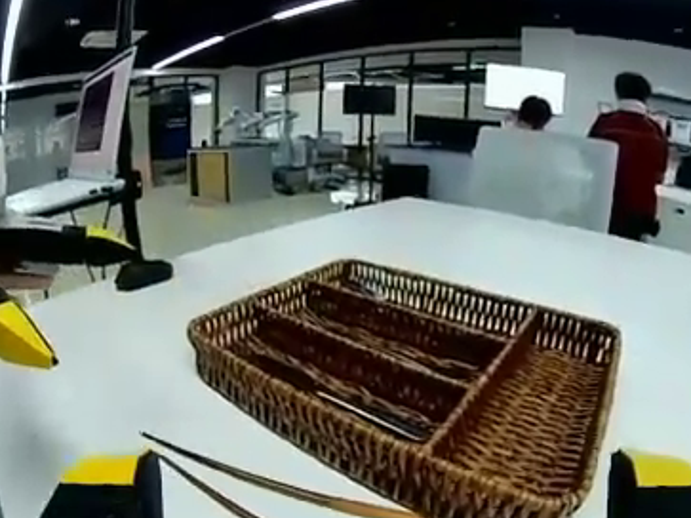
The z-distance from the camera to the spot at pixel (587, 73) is 384.7 cm.
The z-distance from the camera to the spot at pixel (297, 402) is 26.6 cm.
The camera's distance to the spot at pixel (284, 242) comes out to 82.6 cm.
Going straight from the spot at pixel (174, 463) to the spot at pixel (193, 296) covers 33.6 cm.
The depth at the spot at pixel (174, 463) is 25.4 cm.
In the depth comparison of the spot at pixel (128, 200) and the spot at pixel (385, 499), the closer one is the spot at pixel (385, 499).
